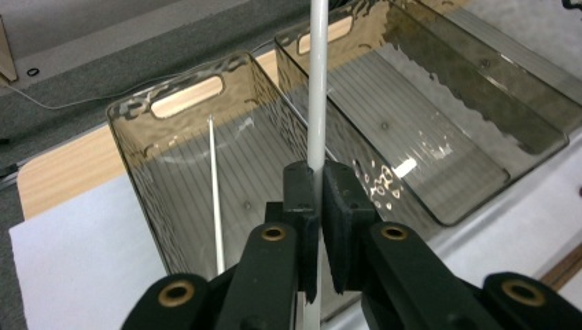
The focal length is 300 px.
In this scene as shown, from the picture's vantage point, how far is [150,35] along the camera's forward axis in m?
1.463

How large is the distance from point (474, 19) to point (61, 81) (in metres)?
1.583

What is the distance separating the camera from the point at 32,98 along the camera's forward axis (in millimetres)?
1280

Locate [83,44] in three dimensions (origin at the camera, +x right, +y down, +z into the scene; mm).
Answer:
(-1014, -589, 1441)

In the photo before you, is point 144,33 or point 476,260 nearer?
point 476,260

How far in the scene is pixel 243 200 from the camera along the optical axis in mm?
315

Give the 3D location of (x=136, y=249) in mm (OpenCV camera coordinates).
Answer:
(-154, 84, 296)

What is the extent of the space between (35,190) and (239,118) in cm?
25.5

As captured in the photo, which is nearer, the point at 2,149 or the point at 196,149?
the point at 196,149

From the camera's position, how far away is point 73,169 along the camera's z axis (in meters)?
0.361

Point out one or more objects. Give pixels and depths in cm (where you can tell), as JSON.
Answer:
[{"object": "basket wall", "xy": [159, 215]}, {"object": "held chopstick", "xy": [317, 88], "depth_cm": 9.0}]

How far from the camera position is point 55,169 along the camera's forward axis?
1.188ft

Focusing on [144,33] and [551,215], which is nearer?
[551,215]

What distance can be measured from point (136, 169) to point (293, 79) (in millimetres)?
186

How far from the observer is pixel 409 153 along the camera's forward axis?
13.38 inches

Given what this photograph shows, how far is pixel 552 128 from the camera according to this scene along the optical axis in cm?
26.4

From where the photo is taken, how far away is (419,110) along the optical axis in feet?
1.210

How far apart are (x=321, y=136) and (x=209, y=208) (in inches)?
9.72
